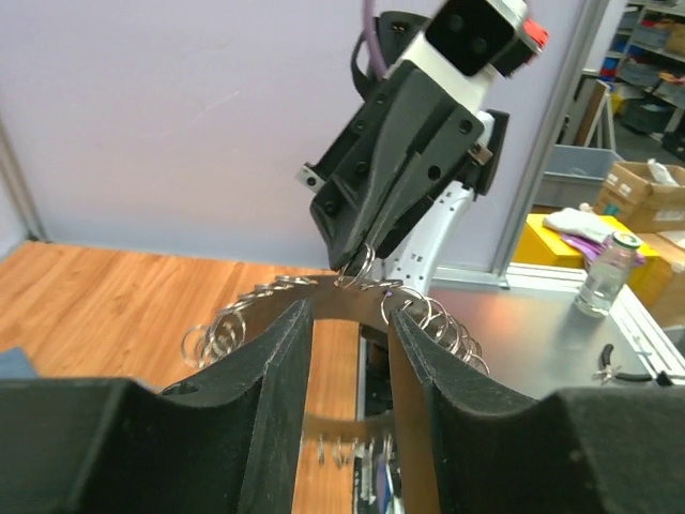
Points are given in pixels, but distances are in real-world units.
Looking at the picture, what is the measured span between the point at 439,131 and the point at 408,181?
0.037m

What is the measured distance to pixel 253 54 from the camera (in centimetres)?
69.7

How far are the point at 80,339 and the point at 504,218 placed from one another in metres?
0.804

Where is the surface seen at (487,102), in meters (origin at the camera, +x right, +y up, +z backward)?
(0.240, 0.276, -0.722)

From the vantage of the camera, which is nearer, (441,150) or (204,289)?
(441,150)

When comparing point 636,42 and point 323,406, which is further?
point 636,42

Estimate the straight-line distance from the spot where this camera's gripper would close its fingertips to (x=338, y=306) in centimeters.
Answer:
4.3

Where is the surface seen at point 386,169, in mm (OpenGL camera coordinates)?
(19, 46, -211)

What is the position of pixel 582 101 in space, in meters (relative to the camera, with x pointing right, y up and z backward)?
(2.135, 1.459, -3.778)

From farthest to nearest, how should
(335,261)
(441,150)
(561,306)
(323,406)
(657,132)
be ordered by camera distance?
(657,132) > (561,306) > (323,406) > (441,150) > (335,261)

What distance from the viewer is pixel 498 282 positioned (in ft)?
2.946

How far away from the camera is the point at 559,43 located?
2.182ft

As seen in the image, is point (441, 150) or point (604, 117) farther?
point (604, 117)

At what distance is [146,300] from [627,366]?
34.17 inches

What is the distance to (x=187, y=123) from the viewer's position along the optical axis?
30.27 inches

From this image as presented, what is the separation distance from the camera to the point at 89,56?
707 mm

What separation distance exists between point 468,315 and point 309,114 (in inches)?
18.83

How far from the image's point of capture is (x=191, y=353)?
66.8 centimetres

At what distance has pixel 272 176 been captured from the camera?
2.700 ft

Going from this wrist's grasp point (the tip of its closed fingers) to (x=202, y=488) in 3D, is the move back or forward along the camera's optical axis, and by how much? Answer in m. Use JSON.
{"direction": "back", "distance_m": 0.111}

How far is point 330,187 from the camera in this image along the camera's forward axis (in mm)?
248

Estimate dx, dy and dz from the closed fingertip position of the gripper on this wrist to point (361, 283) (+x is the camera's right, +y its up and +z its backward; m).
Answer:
(0.006, 0.009, -0.038)

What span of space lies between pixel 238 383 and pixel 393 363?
33 millimetres

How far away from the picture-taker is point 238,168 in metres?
0.817

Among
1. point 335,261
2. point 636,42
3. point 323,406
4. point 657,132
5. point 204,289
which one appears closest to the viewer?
point 335,261

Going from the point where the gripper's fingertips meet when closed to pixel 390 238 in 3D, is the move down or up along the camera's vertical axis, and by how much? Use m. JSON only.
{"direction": "up", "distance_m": 0.033}

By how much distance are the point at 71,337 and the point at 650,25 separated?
664.2 cm
